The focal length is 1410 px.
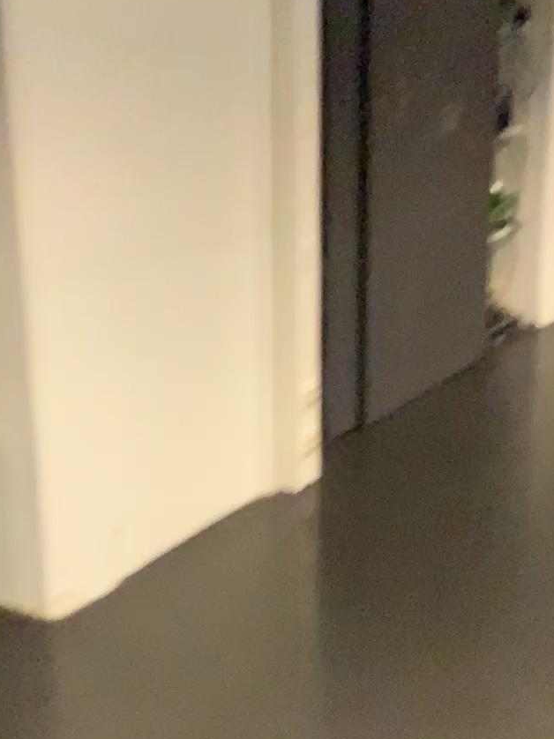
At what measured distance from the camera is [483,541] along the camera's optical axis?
12.7 ft

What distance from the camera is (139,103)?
3.45m

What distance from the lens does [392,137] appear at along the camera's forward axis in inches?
188

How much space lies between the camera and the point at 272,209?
4.03 meters

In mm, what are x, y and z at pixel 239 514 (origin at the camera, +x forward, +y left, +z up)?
(4092, 109, -421)

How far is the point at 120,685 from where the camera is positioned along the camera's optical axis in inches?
121

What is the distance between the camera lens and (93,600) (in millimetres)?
3488

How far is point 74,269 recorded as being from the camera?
3.27 metres

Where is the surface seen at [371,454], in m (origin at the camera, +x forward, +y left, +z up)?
(4.53, -0.31, -0.27)

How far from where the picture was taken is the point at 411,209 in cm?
488

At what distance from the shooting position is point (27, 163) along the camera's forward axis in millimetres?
3074
